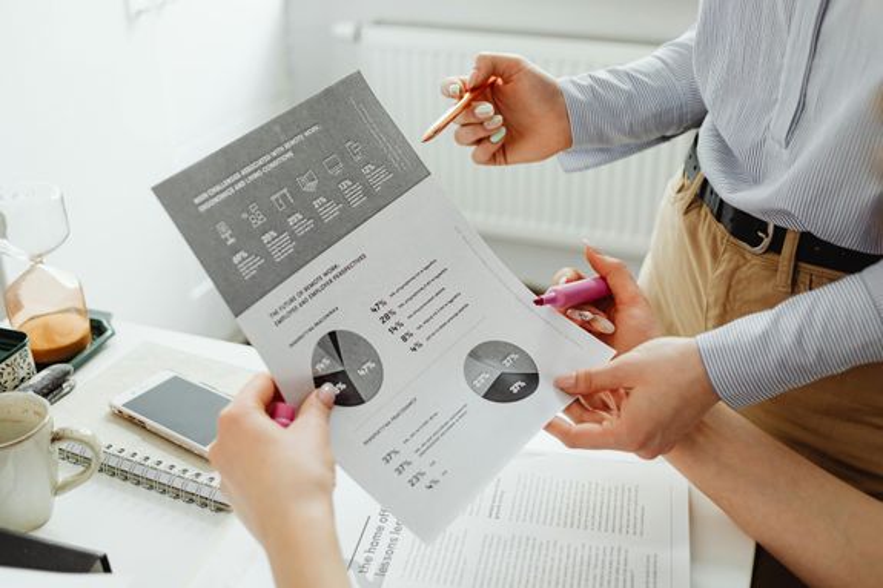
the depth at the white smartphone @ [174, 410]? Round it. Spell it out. one hundred fourteen centimetres
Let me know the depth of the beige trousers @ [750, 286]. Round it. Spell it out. one hundred twelve centimetres
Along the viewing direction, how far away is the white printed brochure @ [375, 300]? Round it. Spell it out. ninety-eight centimetres
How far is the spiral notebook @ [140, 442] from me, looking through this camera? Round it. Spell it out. one hundred twelve centimetres
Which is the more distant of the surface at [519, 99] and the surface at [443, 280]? the surface at [519, 99]
